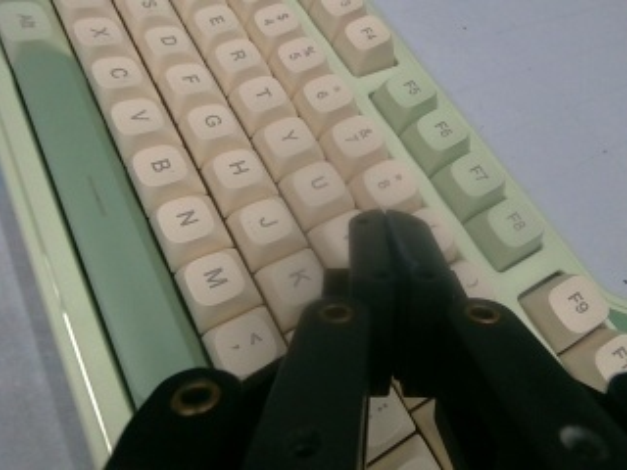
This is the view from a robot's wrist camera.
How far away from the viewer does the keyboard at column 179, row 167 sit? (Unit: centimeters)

Around 12.4 centimeters.

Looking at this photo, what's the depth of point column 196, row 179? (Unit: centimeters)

About 12.6 centimeters from the camera.

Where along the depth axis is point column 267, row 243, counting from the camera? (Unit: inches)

Close to 4.6 inches.

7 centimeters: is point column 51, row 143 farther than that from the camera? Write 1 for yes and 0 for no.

1

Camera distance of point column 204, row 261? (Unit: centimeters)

The camera is 11.2 centimeters from point column 204, row 261.

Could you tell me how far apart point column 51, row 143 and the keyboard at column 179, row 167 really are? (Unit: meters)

They're about 0.036 meters apart.

